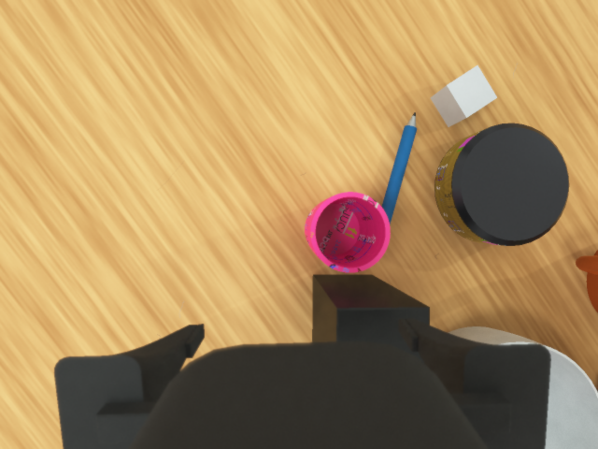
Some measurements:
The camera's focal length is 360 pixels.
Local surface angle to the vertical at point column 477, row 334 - 6 deg
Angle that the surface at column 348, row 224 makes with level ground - 0 deg
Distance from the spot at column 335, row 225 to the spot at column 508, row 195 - 119 mm
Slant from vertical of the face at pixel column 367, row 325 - 90 deg
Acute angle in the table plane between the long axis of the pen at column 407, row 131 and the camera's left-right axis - 74 deg
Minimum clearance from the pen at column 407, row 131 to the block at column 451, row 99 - 18 mm
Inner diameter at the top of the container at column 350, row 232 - 41 mm
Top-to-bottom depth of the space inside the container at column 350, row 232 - 58 mm
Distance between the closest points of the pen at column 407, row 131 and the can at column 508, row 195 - 24 mm
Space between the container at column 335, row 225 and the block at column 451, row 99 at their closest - 96 mm
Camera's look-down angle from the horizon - 86 deg
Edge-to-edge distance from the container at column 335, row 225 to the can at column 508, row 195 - 58 mm
